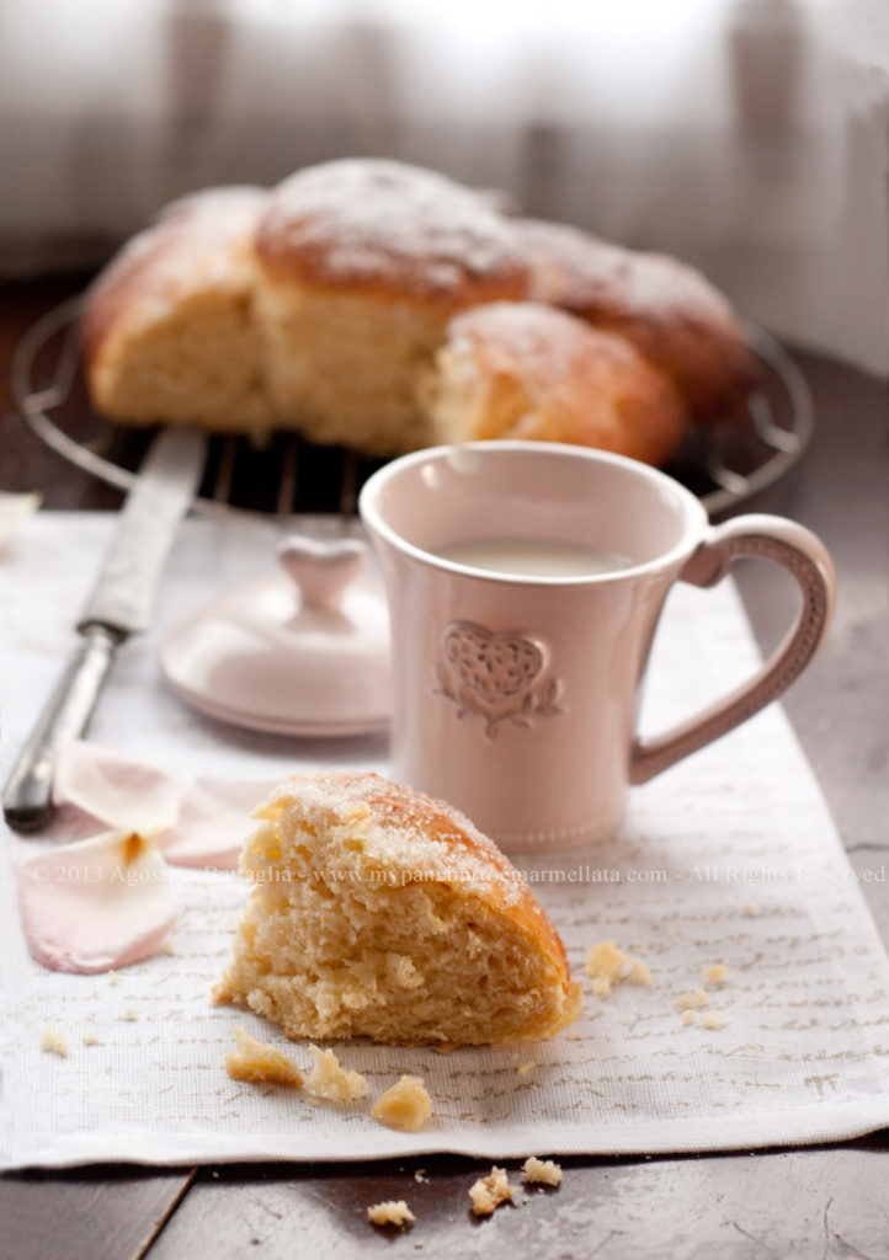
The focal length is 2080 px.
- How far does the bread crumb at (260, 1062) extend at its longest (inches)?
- Probably 0.7 in.
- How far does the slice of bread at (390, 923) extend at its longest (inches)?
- Probably 3.5 in.
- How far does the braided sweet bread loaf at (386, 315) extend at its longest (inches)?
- Probably 10.6 in.
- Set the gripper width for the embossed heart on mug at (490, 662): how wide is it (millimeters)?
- Around 26 mm, I'd say.
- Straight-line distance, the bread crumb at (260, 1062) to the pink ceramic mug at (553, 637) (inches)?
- It comes to 5.3 in.
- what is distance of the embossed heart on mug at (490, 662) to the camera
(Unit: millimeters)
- Roughly 549 mm from the viewpoint.
